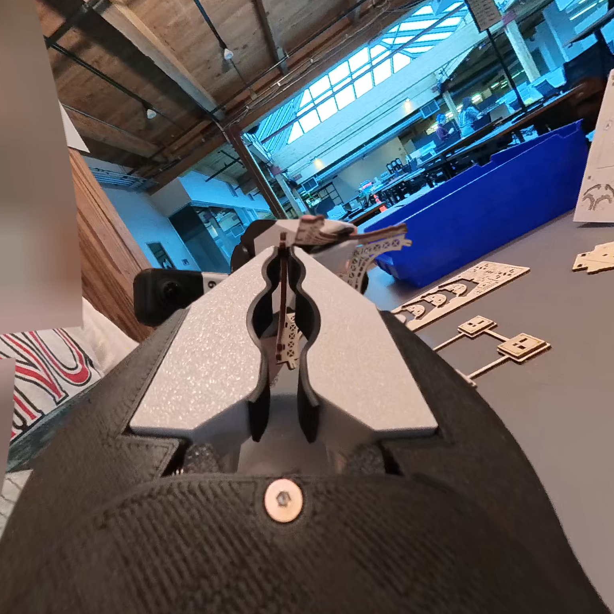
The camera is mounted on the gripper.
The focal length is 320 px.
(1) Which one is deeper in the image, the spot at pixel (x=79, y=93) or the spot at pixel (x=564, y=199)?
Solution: spot at pixel (x=79, y=93)
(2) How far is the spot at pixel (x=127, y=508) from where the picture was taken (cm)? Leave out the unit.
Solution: 5.0
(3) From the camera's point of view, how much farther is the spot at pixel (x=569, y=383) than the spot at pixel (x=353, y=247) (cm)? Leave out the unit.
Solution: 4.4
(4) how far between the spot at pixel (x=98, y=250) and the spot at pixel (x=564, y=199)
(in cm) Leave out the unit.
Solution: 99.7
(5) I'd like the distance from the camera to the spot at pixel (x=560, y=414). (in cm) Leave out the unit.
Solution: 19.8
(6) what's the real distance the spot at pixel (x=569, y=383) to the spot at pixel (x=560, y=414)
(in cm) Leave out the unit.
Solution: 2.7
